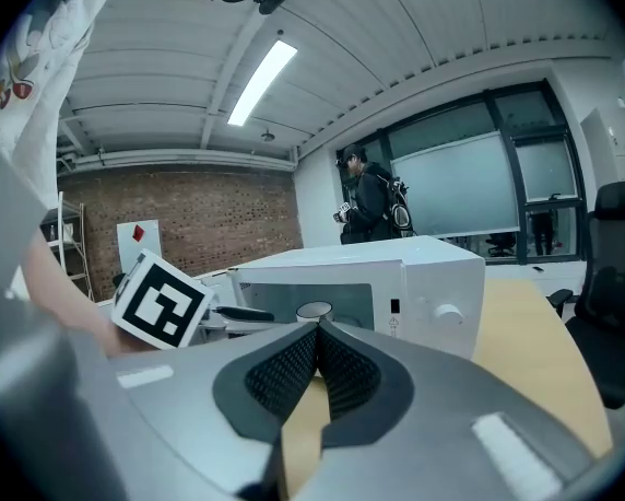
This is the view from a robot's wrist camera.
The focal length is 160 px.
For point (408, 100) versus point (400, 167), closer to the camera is point (408, 100).
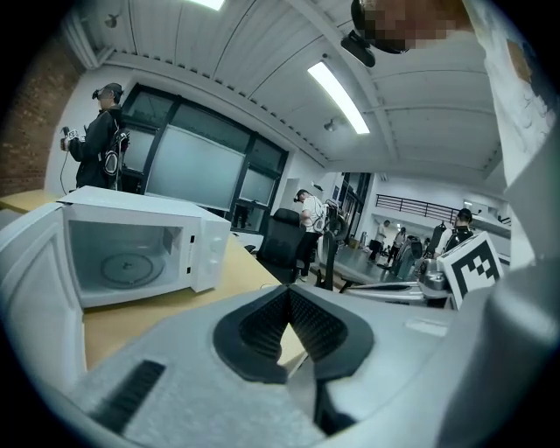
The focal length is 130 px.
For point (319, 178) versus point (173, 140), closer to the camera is point (173, 140).
